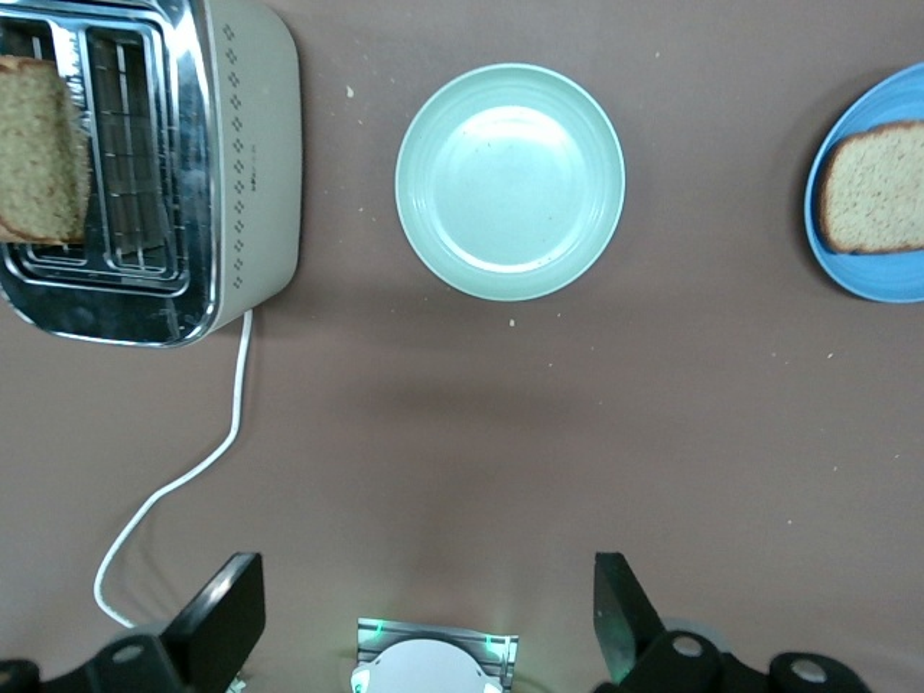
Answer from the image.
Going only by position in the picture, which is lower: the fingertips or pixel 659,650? Pixel 659,650.
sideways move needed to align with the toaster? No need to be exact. Left: 0.15 metres.
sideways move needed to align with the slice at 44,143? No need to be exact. Left: 0.25 metres.
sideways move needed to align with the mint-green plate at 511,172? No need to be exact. Right: 0.05 metres.
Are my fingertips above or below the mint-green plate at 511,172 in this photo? Below.
